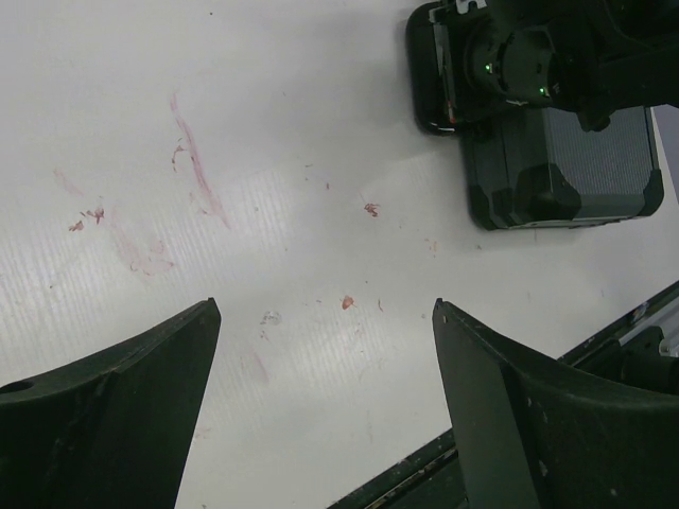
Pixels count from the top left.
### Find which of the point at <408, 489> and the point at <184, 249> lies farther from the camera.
point at <408, 489>

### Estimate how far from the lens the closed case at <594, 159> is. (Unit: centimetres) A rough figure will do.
40

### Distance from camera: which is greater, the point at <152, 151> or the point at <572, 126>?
point at <572, 126>

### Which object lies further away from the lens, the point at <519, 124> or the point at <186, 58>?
point at <519, 124>

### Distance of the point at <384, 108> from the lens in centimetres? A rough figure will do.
41

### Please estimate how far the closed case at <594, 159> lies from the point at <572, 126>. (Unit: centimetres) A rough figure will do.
4

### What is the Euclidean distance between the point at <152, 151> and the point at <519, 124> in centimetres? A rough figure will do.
32

